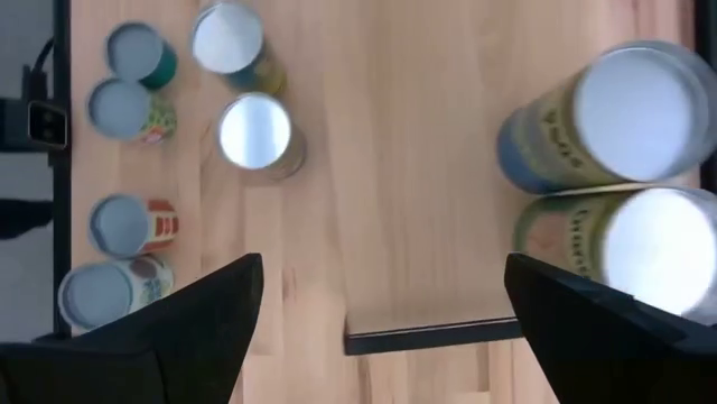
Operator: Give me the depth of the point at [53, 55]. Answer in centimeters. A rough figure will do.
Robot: 42 cm
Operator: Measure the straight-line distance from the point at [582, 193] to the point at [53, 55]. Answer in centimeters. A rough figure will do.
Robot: 55 cm
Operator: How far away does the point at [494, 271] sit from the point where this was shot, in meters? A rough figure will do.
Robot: 0.26 m
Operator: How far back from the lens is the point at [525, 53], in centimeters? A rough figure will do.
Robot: 27 cm
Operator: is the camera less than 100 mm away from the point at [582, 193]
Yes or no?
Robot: no
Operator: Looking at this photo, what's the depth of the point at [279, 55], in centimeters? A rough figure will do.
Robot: 42 cm
